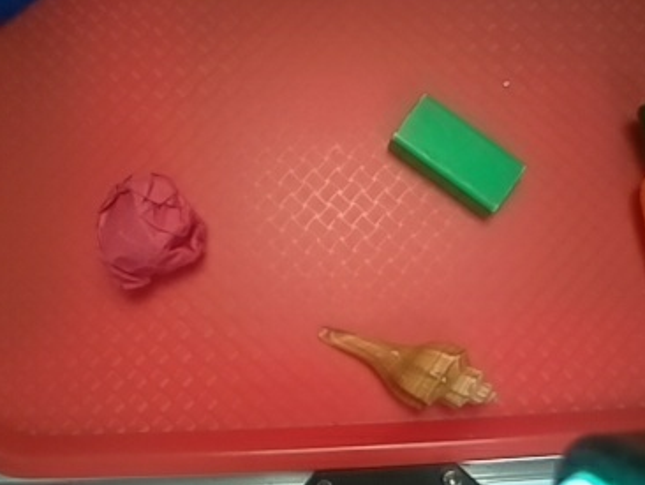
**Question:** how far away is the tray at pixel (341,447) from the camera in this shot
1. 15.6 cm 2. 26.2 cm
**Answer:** 2. 26.2 cm

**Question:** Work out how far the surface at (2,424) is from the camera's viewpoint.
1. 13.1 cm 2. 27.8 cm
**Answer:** 2. 27.8 cm

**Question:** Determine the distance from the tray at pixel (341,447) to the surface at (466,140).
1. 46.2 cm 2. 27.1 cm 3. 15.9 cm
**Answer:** 3. 15.9 cm

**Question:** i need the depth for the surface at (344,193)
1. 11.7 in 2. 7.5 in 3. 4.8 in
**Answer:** 1. 11.7 in

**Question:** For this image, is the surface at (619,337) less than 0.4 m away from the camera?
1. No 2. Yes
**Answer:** 2. Yes

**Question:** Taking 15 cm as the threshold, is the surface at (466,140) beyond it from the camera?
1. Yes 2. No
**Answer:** 1. Yes

